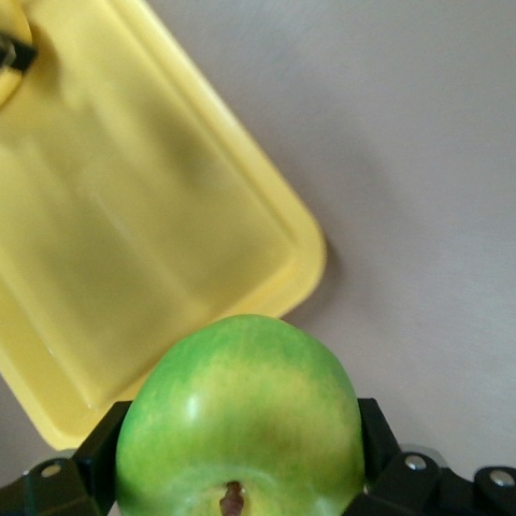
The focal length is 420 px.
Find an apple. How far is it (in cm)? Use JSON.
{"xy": [243, 421], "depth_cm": 11.5}
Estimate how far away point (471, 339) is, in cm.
25.4
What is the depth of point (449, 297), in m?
0.255
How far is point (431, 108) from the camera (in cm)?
24.9
